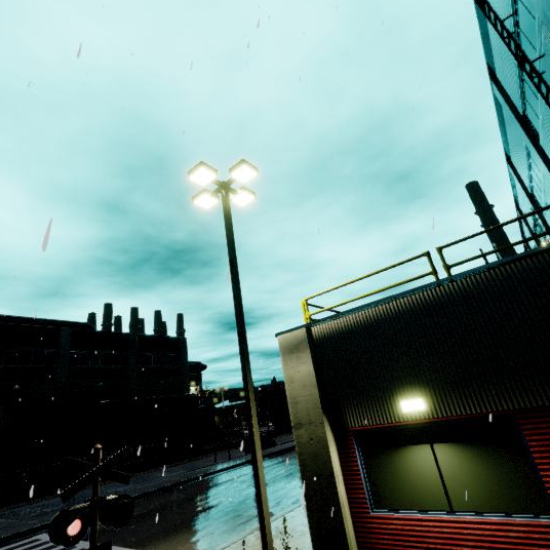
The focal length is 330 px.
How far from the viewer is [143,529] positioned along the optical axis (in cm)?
1261

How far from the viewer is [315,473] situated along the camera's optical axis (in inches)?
295

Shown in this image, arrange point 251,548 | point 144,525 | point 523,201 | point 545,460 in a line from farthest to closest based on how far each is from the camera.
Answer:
point 523,201 > point 144,525 > point 251,548 > point 545,460

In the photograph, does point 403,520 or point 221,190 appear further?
point 221,190

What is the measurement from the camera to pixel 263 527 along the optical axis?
7120mm

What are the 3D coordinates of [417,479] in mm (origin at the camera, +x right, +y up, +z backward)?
(2745, -3958, -6561)

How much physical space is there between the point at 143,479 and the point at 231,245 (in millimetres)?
26096

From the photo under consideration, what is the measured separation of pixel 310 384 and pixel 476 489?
3566 mm

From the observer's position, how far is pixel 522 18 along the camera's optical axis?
935 centimetres

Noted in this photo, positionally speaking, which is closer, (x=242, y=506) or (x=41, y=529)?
(x=242, y=506)

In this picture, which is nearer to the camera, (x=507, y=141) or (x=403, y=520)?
(x=403, y=520)

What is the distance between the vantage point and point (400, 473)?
675 cm

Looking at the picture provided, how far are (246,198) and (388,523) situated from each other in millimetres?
9370

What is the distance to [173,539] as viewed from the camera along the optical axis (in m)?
11.0

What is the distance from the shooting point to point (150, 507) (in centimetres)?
1617

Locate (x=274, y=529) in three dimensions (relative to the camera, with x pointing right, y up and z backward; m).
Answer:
(-0.03, -7.25, -9.56)

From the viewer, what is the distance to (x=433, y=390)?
21.6 feet

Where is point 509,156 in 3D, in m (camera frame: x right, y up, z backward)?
(14.15, 7.22, -20.07)

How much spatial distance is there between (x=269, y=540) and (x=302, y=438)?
205cm

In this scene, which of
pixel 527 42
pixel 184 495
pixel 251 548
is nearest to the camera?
pixel 251 548

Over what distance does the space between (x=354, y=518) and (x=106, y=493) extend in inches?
936

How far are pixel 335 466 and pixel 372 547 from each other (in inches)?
59.1

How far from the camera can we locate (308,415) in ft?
25.8
